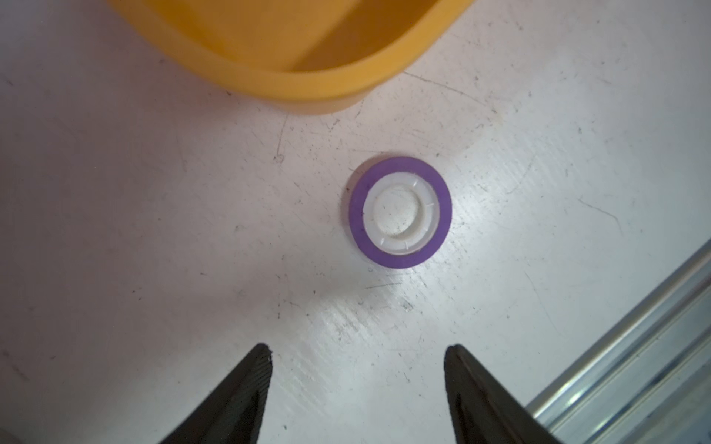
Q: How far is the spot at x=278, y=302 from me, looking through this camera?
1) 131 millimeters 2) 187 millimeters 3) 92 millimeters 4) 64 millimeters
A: 1
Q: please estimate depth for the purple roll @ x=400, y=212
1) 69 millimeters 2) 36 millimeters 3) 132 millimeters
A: 3
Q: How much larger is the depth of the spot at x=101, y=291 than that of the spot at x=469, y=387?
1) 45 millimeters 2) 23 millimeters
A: 1
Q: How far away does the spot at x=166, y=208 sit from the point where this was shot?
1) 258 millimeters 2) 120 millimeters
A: 2
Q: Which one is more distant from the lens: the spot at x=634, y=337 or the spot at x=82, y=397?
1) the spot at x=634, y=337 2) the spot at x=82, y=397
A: 1
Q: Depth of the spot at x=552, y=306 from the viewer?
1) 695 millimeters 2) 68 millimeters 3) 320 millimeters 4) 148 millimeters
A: 4
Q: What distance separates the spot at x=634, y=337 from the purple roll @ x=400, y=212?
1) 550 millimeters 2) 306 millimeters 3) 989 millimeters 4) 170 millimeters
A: 4
